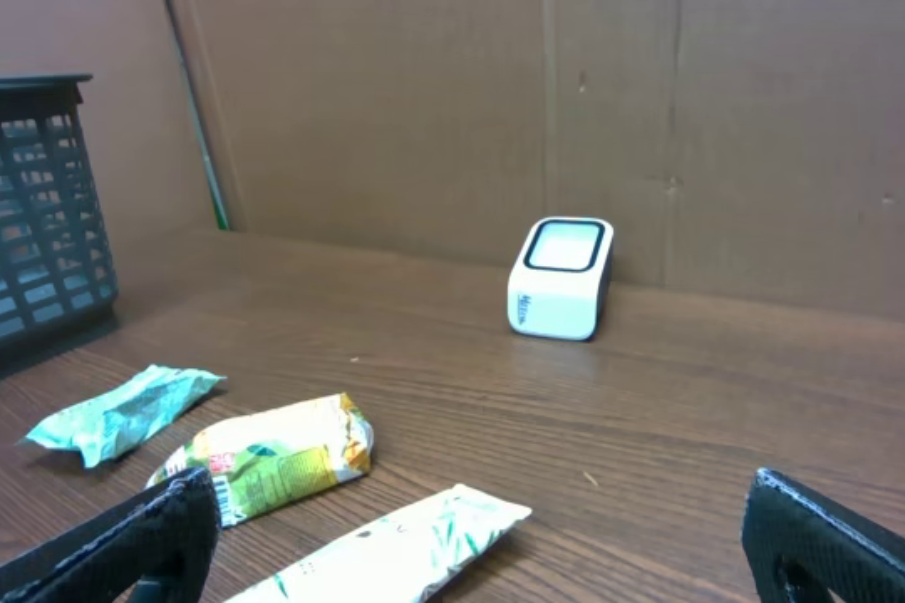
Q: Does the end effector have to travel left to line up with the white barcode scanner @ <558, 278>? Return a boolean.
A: False
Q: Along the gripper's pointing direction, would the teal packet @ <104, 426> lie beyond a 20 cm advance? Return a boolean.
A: True
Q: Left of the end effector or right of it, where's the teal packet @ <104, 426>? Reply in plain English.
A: Hmm, left.
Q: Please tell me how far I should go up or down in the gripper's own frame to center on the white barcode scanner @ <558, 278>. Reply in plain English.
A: The gripper should go 12.8 cm down.
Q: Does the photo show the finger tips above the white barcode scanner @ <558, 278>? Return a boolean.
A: False.
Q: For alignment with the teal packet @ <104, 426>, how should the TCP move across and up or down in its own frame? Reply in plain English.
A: Move 28.4 cm left and 18.5 cm down.
